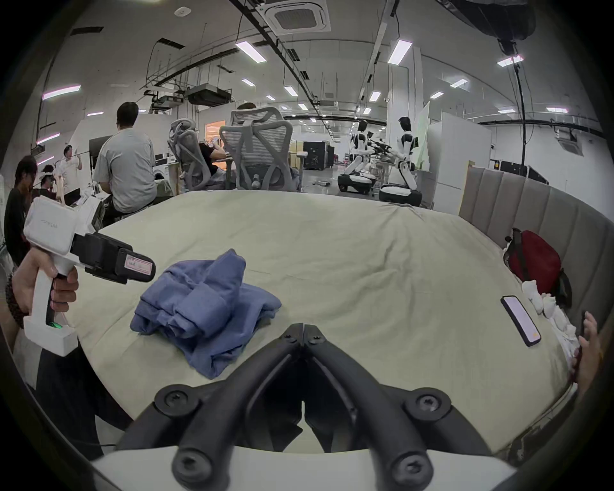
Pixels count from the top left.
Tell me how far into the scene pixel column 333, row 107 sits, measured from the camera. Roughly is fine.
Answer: Around 6.3 m.
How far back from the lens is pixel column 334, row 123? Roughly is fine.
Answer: Its depth is about 6.4 m.
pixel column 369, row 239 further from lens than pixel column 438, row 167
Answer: No
